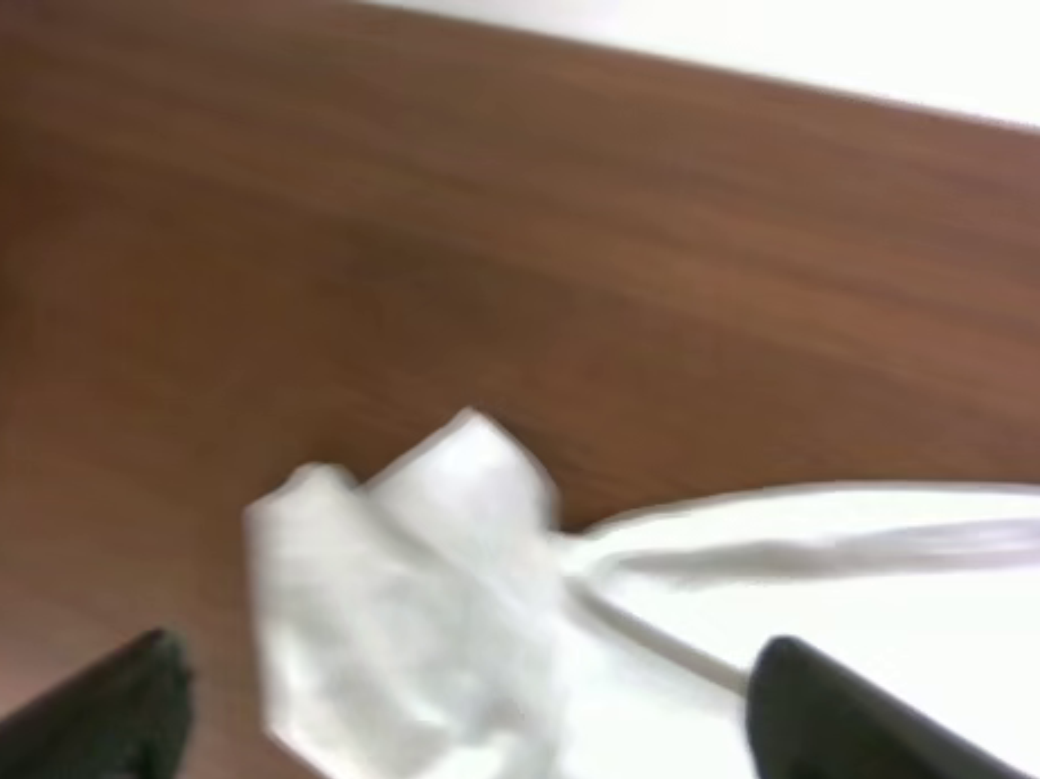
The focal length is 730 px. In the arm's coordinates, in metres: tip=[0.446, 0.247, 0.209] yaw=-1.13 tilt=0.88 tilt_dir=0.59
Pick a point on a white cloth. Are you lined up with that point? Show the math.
White cloth: at (507, 660)
Spot straight below the gripper: (566, 718)
Offset right in the image ≈ -0.023 m
Offset up in the image ≈ 0.022 m
Image right, in the arm's axes = (cos(yaw), sin(yaw)) = (cos(-1.13), sin(-1.13)) = (0.427, -0.904)
Image up, in the arm's axes = (-sin(yaw), cos(yaw)) = (0.904, 0.427)
Move = offset right × image right + offset up × image up = -0.023 × (0.427, -0.904) + 0.022 × (0.904, 0.427) = (0.010, 0.030) m
Target = tip + move = (0.446, 0.247) + (0.010, 0.030) = (0.456, 0.277) m
Length of the move = √(0.010² + 0.030²) = 0.032 m
Lined up (within 0.02 m)? 0.032 ≥ 0.02, so no
